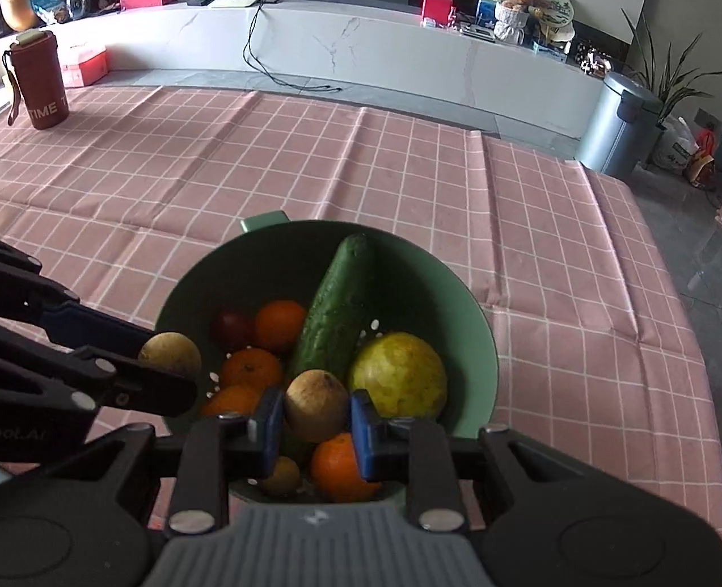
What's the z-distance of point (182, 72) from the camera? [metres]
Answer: 1.612 m.
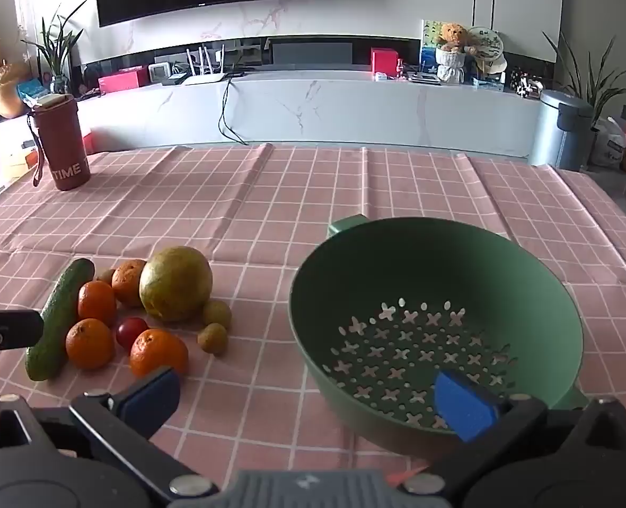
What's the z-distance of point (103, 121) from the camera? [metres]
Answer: 1.801 m.
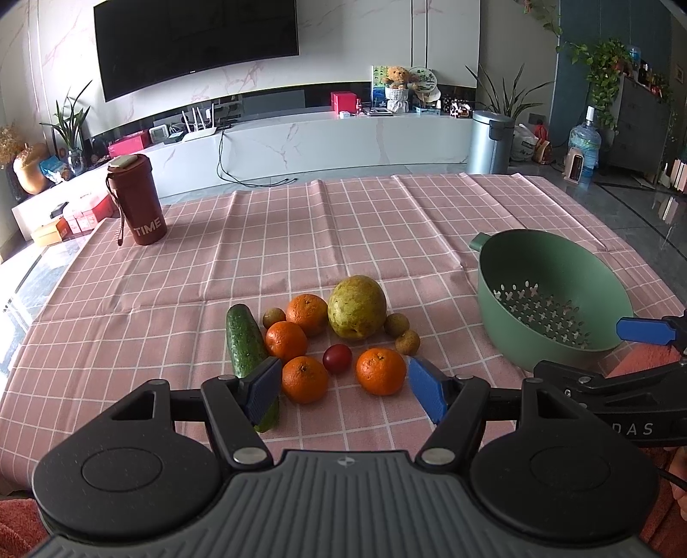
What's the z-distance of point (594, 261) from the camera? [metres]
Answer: 0.314 m.
